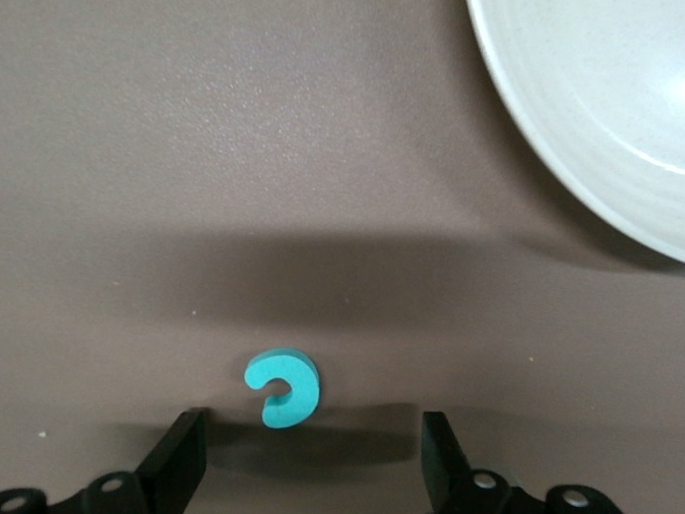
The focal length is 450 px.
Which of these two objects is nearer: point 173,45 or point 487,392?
point 173,45

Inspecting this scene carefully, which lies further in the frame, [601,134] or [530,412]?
[530,412]

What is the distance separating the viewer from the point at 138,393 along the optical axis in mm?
150

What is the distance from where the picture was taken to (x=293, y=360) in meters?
0.145

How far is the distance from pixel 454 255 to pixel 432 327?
2.5cm

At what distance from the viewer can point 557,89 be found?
0.133 metres

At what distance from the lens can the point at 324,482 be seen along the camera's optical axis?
15.8 centimetres

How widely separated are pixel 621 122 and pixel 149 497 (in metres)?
0.173

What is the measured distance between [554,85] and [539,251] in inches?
2.05

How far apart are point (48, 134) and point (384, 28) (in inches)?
4.27

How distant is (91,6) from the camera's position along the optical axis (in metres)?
0.132

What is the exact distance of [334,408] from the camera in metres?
0.154

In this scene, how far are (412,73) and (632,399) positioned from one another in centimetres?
13.6

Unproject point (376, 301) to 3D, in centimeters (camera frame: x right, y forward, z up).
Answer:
(1.1, 14.9, -1.5)

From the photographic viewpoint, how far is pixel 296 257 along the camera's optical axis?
0.146m

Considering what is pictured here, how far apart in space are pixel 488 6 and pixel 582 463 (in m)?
0.155

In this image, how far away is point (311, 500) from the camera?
0.521ft

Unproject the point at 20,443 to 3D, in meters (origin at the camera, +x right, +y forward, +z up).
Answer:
(-0.109, 0.150, -0.063)

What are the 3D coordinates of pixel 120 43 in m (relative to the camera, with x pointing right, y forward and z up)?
(-0.067, 0.134, 0.064)

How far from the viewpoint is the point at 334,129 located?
0.141 meters
